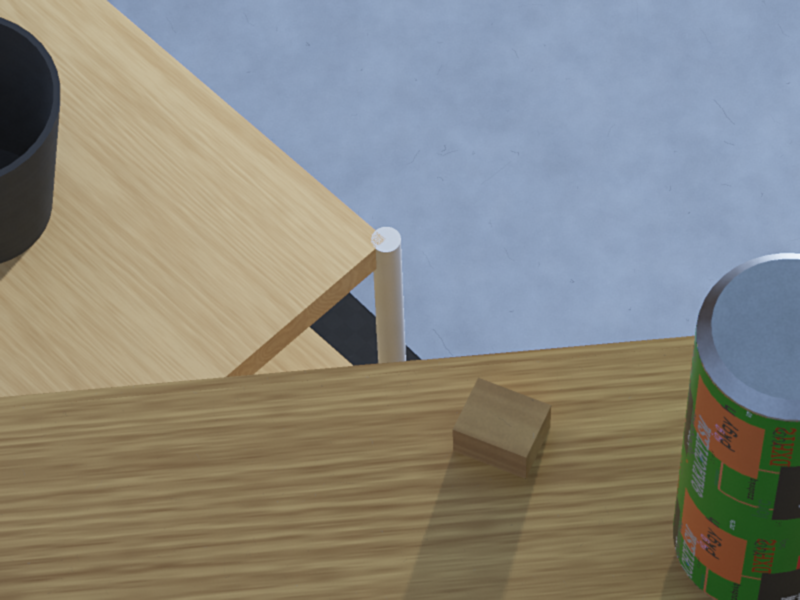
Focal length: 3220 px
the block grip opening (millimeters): 28
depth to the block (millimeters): 1010
